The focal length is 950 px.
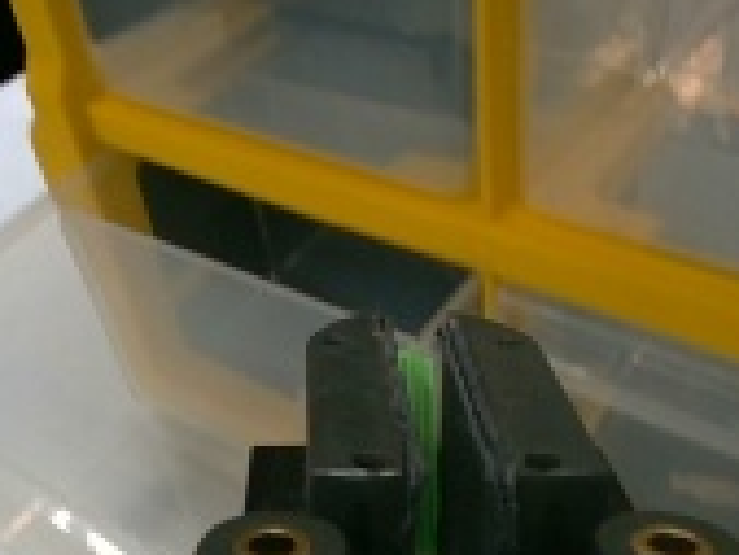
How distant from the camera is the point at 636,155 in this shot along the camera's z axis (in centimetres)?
17.0

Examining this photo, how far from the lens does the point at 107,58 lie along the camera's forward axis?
24.2 centimetres

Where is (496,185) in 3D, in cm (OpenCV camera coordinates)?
(2.4, -1.7, 18.6)

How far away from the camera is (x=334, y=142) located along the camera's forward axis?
210 millimetres

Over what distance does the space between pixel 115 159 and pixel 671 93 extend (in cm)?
15.6

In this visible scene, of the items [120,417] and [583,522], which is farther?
[120,417]

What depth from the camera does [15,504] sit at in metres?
0.171

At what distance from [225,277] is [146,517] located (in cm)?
11.1

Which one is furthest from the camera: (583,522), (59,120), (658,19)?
(59,120)

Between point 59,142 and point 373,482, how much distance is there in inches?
8.05

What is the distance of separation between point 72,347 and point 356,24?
5.02 inches

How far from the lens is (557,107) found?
17.3cm

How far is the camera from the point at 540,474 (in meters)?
0.077

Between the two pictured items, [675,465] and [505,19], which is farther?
[675,465]

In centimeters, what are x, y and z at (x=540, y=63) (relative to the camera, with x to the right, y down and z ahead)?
(3.0, -3.7, 17.0)

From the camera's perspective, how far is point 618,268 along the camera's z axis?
0.177m

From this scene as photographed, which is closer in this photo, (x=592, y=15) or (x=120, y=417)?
(x=592, y=15)

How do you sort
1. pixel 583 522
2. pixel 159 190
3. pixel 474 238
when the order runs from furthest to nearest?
pixel 159 190 → pixel 474 238 → pixel 583 522

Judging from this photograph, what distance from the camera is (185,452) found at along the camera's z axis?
1.024 feet

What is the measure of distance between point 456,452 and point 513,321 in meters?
0.110

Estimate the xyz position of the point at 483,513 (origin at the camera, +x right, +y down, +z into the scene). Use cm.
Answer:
(1.0, 2.0, 8.1)

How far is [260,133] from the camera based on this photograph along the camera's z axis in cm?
22.4

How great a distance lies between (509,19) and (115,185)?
136mm
